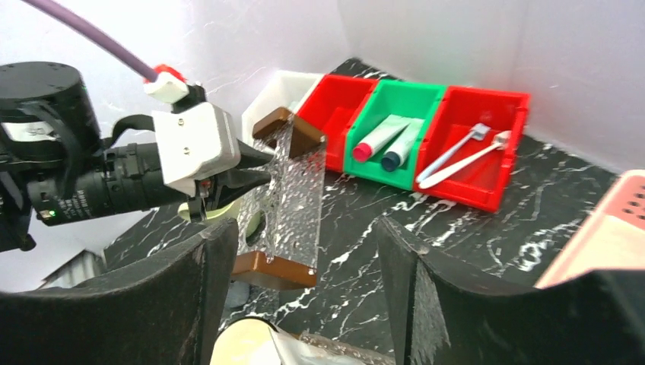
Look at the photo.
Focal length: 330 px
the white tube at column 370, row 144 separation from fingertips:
40 cm.
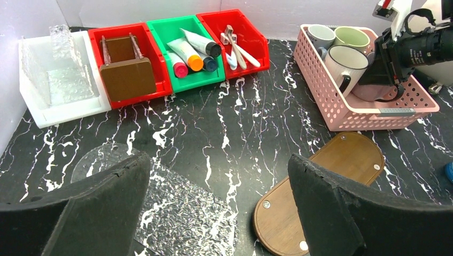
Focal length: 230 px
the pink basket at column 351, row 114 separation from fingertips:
38 cm.
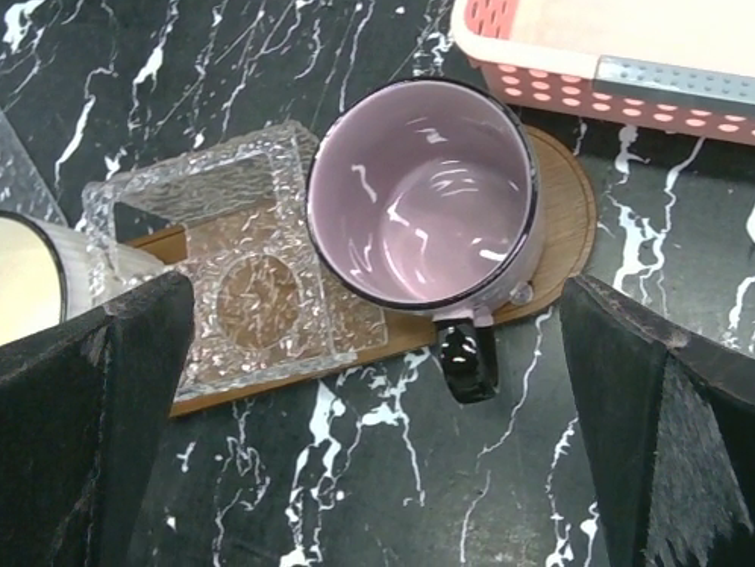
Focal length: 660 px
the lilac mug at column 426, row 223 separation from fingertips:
18 cm.
